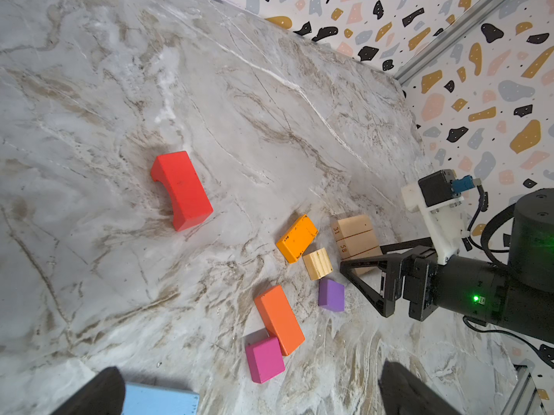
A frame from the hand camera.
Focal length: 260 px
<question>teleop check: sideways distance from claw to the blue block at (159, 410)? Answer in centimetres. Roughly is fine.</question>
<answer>For the blue block at (159, 410): 7cm left.</answer>
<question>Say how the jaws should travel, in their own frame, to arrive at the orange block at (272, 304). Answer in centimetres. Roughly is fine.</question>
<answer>Go 2cm right, 9cm down and 15cm forward.</answer>
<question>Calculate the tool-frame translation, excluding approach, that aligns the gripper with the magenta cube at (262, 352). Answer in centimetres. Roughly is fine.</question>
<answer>The gripper should go 1cm right and 12cm down.</answer>
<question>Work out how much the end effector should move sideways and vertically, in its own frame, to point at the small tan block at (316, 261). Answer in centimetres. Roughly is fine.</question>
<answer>Shift 8cm right and 8cm down.</answer>
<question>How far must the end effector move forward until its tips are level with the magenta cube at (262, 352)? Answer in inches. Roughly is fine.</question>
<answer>The magenta cube at (262, 352): 4in.</answer>
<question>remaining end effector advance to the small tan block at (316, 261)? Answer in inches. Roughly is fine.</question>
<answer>It's 8in.</answer>
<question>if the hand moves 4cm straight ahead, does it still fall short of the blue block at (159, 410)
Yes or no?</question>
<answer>Yes.</answer>
